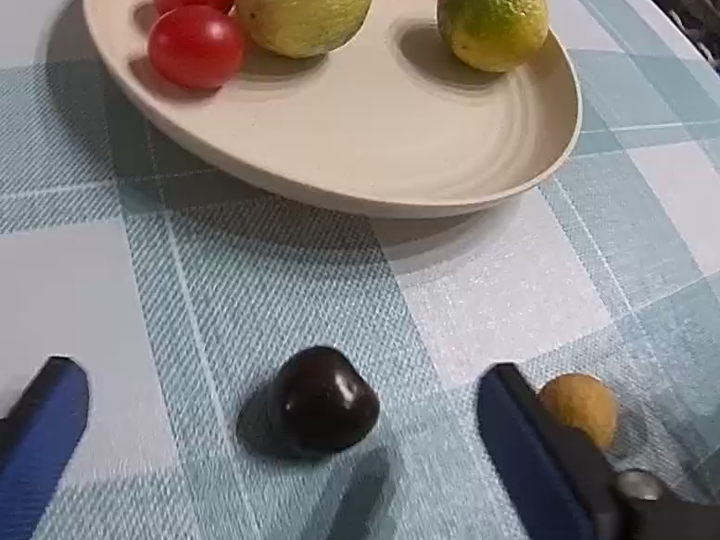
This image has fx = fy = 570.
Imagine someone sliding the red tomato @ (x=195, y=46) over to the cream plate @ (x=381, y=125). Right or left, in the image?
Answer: right
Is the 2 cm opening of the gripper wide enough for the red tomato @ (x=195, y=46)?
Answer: no
